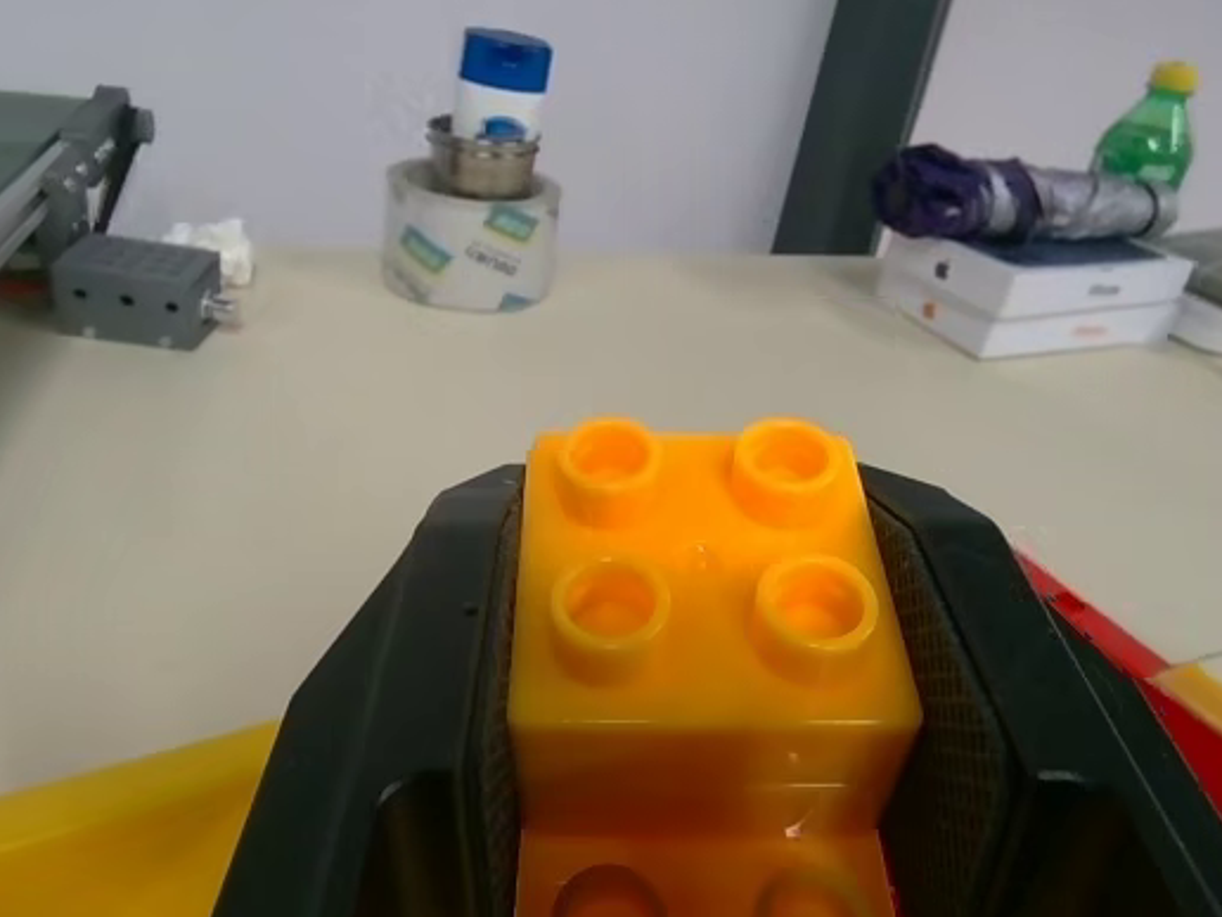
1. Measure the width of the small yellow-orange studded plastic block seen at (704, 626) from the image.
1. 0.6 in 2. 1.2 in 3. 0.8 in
2
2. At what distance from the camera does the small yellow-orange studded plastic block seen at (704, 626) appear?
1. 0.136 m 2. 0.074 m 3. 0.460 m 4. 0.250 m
2
